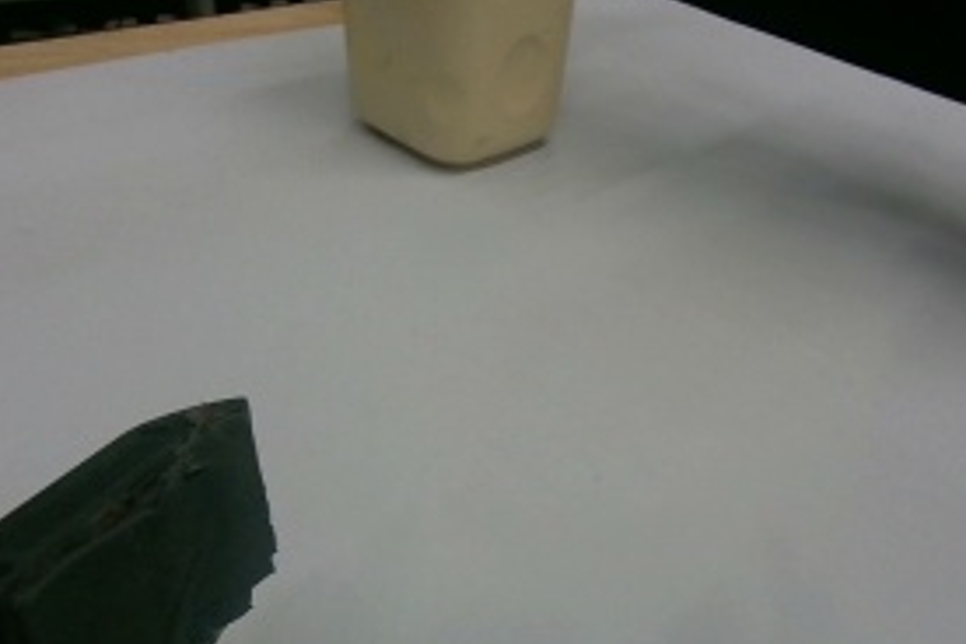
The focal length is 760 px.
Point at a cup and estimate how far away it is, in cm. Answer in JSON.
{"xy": [460, 68], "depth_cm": 31.4}
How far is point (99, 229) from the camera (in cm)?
27.7
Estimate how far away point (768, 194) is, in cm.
38.0
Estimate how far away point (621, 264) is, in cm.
31.2
